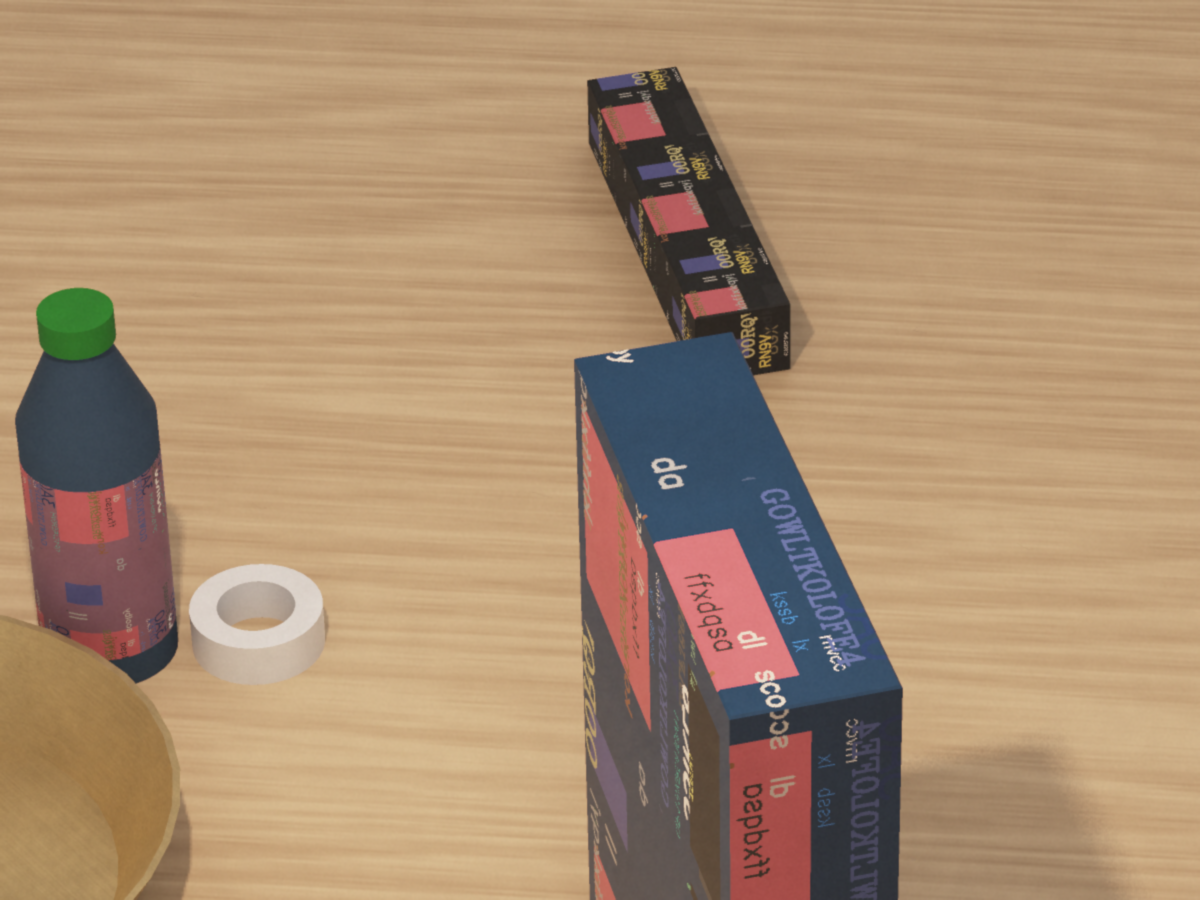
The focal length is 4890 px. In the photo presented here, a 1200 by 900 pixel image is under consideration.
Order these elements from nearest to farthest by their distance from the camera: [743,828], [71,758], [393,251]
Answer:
1. [743,828]
2. [71,758]
3. [393,251]

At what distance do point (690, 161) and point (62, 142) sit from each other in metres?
0.306

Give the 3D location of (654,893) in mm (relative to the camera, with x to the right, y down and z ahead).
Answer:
(19, 151, 1668)

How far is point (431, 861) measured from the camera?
188.6 centimetres

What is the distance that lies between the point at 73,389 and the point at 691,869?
41.1 centimetres

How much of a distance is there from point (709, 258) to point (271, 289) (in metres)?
0.202

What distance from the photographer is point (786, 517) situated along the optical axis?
1575 mm

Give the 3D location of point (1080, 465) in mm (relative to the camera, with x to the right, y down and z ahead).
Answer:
(204, 7, 2076)

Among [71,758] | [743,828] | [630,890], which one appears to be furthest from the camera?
[71,758]

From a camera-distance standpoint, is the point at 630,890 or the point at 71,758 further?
the point at 71,758

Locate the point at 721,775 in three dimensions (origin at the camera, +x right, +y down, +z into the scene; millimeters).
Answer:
(38, 101, 1523)

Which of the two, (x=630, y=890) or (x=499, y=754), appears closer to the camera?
(x=630, y=890)

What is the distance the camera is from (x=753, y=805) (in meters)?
1.521

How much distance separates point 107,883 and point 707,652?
42.8 cm

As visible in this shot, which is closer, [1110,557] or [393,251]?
[1110,557]

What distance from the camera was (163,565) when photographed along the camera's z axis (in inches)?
77.02

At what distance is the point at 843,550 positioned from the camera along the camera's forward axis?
2033 mm

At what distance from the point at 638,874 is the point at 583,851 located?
198 mm

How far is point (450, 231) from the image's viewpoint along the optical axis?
87.56 inches

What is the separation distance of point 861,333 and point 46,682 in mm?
427

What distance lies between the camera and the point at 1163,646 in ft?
6.495

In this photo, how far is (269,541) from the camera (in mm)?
2046

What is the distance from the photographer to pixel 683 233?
2.155 m
